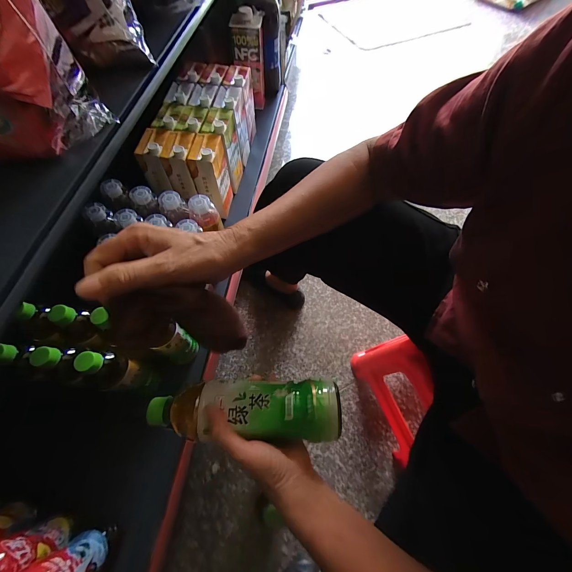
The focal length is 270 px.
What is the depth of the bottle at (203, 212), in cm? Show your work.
Endpoints: (194, 195), (215, 231)
Actual size ≈ 9.2 cm
Apparent size = √((215 − 194)² + (231 − 195)²) = 42 px
Depth = focal length × actual size ÷ apparent size = 270 × 9.2 ÷ 42 = 59.1 cm
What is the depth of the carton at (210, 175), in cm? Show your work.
Endpoints: (206, 133), (222, 218)
Actual size ≈ 22.7 cm
Apparent size = √((222 − 206)² + (218 − 133)²) = 86 px
Depth = focal length × actual size ÷ apparent size = 270 × 22.7 ÷ 86 = 71.3 cm
